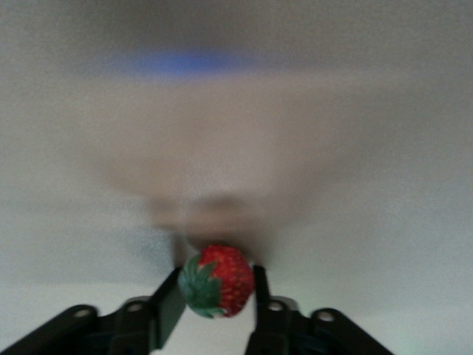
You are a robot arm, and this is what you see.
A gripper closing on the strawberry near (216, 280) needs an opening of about 3.1 cm.
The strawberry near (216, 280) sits 12.2 cm from the camera.
